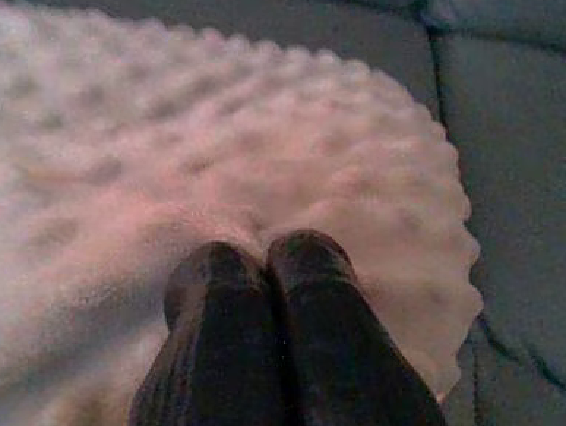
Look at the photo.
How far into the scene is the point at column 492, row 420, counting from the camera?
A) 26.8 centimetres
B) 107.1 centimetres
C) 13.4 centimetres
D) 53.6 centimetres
A) 26.8 centimetres
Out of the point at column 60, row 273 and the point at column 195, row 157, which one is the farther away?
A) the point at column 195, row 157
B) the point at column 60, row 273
A) the point at column 195, row 157
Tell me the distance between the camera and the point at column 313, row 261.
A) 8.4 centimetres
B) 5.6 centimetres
A) 8.4 centimetres
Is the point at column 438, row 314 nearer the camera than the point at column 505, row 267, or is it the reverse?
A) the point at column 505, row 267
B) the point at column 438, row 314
B) the point at column 438, row 314
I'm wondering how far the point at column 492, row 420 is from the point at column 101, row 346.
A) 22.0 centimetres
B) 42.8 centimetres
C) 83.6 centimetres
A) 22.0 centimetres
